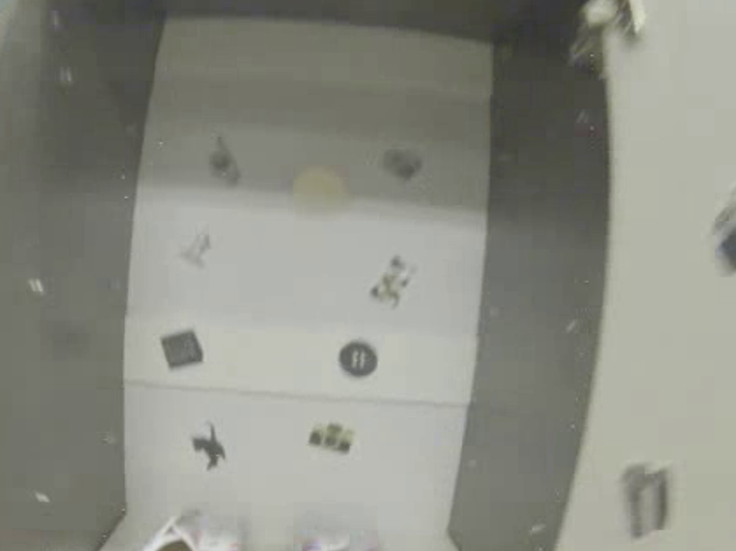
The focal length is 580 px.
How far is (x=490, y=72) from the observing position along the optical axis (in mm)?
586

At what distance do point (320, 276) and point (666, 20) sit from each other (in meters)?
0.404

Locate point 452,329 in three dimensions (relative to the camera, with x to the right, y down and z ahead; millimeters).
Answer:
(84, 59, 563)

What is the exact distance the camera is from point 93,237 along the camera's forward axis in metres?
0.427

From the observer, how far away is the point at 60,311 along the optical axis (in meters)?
0.368

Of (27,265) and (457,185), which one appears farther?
(457,185)

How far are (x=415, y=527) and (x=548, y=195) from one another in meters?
0.399

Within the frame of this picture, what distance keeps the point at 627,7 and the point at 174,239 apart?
1.471 ft

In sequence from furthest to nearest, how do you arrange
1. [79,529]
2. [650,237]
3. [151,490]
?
[151,490] > [79,529] > [650,237]

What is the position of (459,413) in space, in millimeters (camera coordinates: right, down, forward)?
(94, 156, 559)

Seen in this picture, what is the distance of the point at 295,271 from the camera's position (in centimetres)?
55.0

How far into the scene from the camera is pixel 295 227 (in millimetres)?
554

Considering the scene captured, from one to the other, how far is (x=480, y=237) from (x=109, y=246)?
352mm

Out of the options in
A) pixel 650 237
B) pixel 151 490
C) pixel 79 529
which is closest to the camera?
pixel 650 237

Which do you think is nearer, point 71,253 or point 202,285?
point 71,253

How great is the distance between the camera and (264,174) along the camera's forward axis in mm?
554

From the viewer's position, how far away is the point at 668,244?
0.814 ft

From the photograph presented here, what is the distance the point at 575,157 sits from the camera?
374 millimetres

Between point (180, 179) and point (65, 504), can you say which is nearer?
point (65, 504)

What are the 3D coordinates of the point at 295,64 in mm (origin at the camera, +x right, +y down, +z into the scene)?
(-69, -258, 566)

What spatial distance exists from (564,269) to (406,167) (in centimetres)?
24.1

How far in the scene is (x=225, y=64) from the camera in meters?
0.557

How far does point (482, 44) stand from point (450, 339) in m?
0.372
